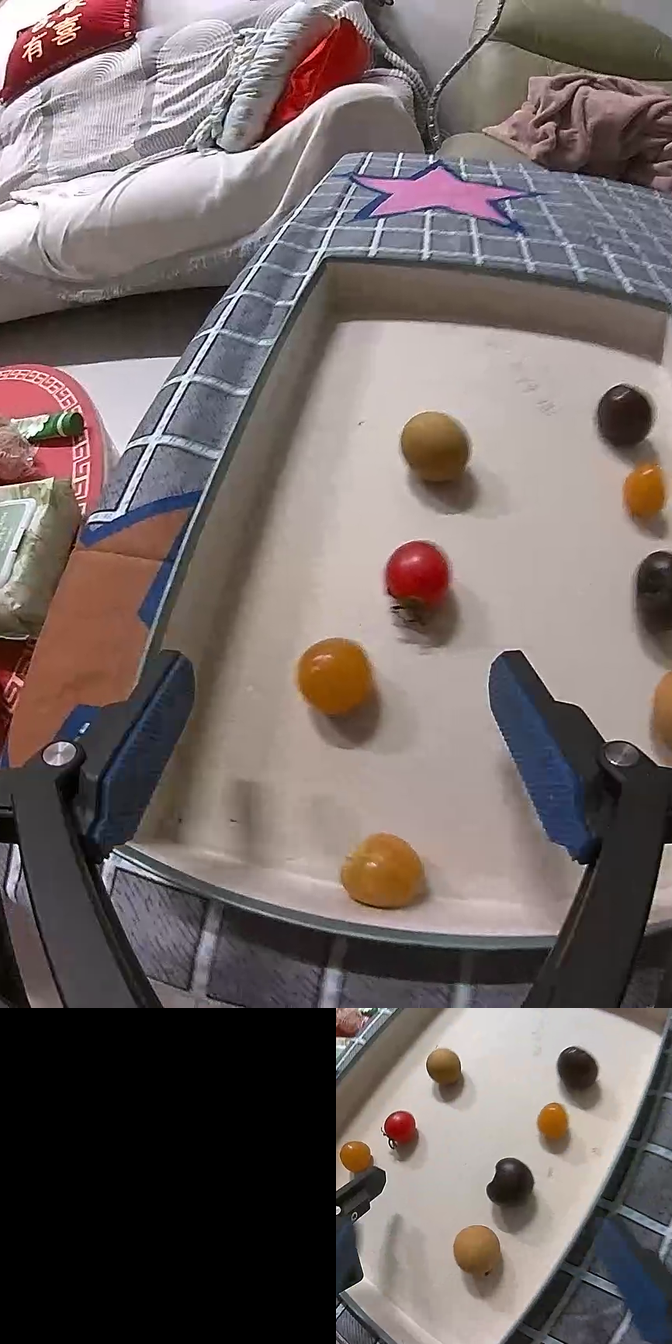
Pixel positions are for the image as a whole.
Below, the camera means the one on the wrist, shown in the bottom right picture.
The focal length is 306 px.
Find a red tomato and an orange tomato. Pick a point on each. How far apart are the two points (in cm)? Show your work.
Red tomato: at (400, 1125), depth ≈ 20.3 cm
Orange tomato: at (355, 1156), depth ≈ 20.7 cm
Difference across the image ≈ 4.1 cm
Depth difference = 20.7 - 20.3 = 0.4 cm
Straight-line distance = sqrt(difference across the image^2 + depth difference^2) = sqrt(4.1^2 + 0.4^2) = 4.1 cm
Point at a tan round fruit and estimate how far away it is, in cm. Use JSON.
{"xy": [477, 1249], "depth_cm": 14.9}
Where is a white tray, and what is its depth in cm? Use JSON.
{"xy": [514, 1020], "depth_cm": 24.1}
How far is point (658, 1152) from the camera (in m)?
0.164
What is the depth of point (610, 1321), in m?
0.133
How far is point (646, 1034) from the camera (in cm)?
20.1
